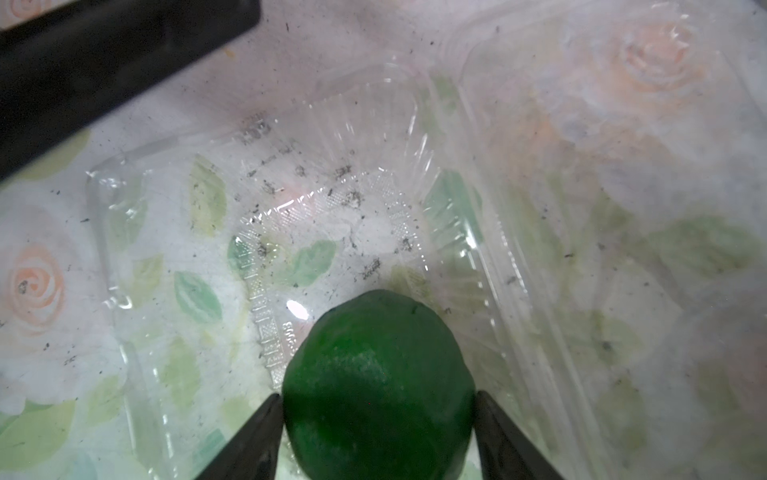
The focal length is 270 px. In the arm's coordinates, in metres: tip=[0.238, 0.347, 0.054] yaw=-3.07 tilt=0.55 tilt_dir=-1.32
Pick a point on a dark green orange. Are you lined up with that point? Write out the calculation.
Dark green orange: pixel (377, 383)
Spot straight below the gripper: (378, 403)
Offset right in the image ≈ 0.001 m
Offset up in the image ≈ 0.012 m
Image right, in the arm's axes = (cos(yaw), sin(yaw)) = (cos(-3.07), sin(-3.07)) = (-0.997, -0.072)
Image up, in the arm's axes = (-sin(yaw), cos(yaw)) = (0.072, -0.997)
Move = offset right × image right + offset up × image up = 0.001 × (-0.997, -0.072) + 0.012 × (0.072, -0.997) = (0.000, -0.012) m
Goal = tip + move = (0.238, 0.347) + (0.000, -0.012) = (0.238, 0.335) m
Distance to move = √(0.000² + (-0.012)²) = 0.012 m
Lined up (within 0.02 m)? 0.012 < 0.02, so yes
